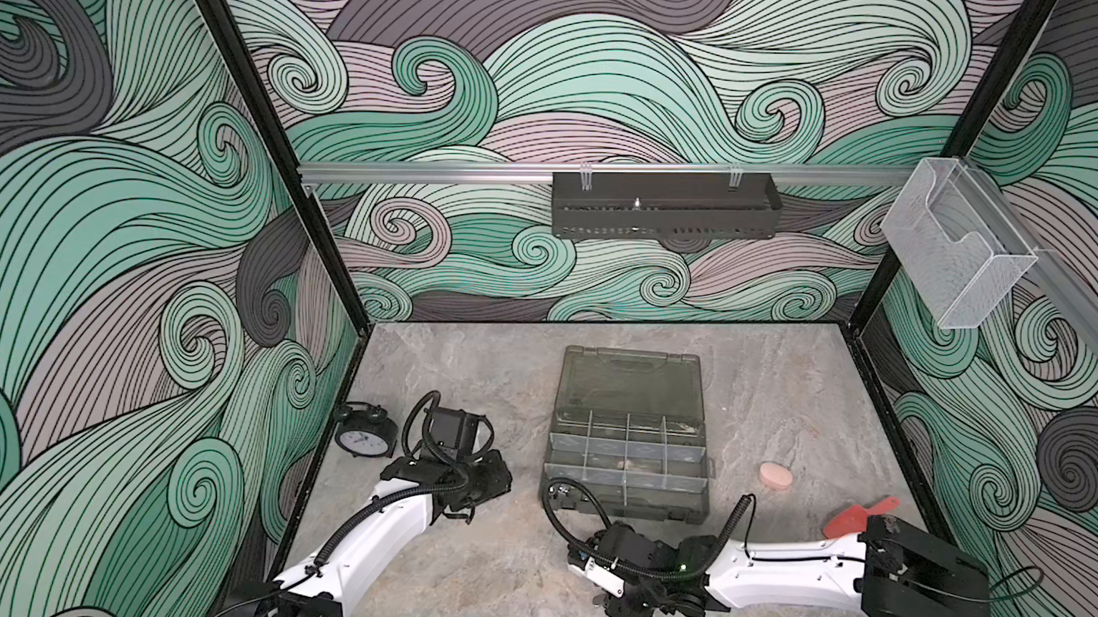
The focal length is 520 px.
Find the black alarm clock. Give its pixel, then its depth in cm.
(365, 430), 94.9 cm
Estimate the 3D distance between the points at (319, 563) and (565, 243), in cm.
81.6
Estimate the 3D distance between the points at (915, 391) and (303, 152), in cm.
127.7
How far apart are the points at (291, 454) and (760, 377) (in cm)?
96.2
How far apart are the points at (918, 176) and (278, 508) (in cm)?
129.0
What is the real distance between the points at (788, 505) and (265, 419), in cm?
94.8
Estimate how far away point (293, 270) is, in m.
1.00
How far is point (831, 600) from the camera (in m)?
0.49
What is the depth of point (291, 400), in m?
0.99
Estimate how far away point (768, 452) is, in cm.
101.5
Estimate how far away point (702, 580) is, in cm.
58.3
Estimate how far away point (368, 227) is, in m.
1.08
